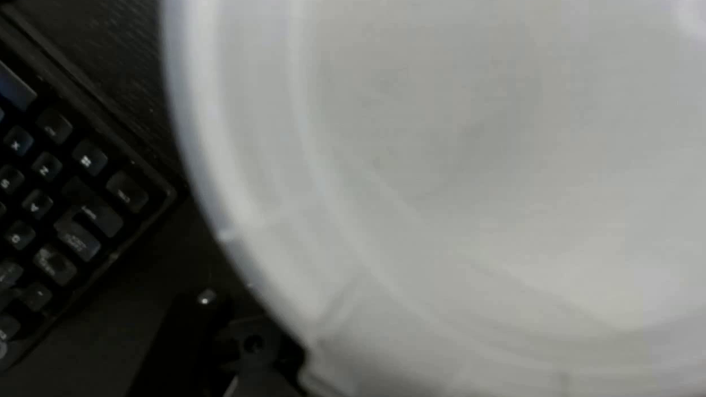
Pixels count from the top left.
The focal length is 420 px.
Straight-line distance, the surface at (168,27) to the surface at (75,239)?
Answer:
That's roughly 133 mm.
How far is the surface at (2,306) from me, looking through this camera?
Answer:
Around 228 mm.
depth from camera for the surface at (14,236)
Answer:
Estimated at 224 mm.
